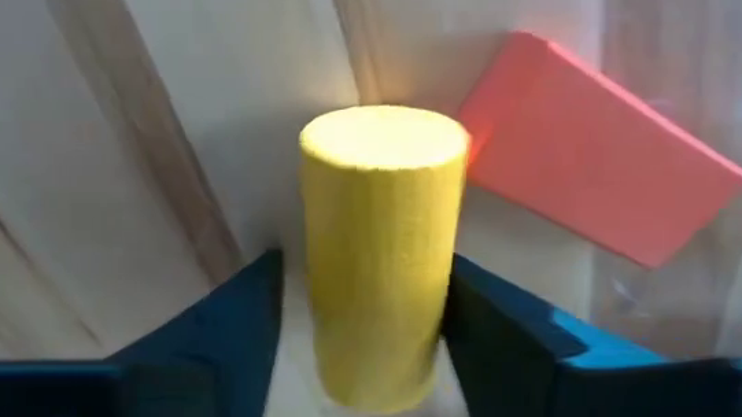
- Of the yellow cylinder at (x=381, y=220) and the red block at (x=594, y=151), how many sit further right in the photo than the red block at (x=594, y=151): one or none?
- none
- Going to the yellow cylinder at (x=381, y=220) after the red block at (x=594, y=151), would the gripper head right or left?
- left
